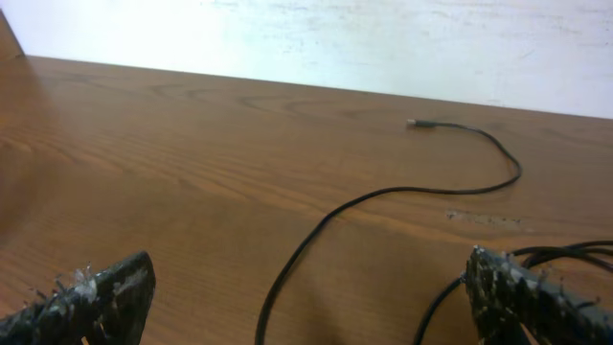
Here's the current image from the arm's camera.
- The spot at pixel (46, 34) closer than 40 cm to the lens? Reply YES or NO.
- NO
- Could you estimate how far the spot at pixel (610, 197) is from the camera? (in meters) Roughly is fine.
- 0.34 m
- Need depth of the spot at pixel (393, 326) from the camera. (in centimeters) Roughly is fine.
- 23 cm
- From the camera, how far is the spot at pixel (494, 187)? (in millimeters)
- 358 mm
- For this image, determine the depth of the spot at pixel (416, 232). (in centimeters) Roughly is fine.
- 30 cm
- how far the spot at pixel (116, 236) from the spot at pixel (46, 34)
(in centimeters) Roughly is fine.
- 75 cm
